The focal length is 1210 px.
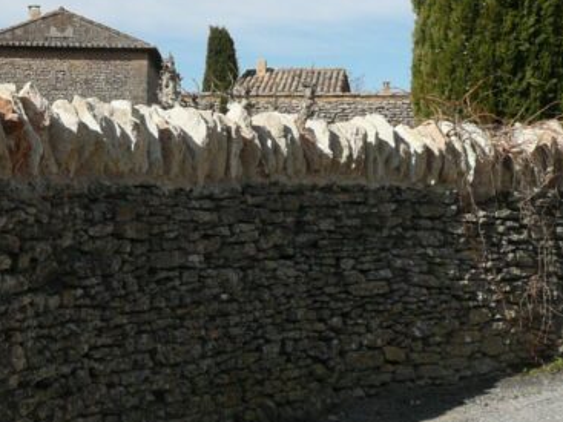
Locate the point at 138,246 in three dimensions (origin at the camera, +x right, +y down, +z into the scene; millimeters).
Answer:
(-820, 205, 6943)

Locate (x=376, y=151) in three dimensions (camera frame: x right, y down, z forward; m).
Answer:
(0.70, -0.45, 9.23)

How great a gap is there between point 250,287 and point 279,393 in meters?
0.87

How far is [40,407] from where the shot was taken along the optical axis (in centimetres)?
607

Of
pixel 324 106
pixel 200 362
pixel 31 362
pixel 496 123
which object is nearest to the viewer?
pixel 31 362

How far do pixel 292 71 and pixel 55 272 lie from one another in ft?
96.4

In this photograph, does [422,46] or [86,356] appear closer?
[86,356]

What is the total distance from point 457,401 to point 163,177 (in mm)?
3619

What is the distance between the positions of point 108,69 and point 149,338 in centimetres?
2931

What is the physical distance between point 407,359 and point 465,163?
165 centimetres

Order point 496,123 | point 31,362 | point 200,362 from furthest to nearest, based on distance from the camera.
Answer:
point 496,123, point 200,362, point 31,362

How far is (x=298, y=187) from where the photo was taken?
8.56 metres

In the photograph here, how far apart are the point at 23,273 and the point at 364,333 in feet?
13.1

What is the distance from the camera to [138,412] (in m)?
7.05

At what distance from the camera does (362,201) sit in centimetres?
921

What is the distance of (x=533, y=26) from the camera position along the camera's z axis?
16.3 m

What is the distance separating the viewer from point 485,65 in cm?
1633

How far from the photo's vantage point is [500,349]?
415 inches

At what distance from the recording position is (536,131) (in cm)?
1107

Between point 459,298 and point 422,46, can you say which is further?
point 422,46

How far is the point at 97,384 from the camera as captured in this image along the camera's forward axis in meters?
6.66

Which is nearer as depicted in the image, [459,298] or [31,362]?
[31,362]

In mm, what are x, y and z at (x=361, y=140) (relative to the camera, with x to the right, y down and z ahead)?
(582, -527, 9099)
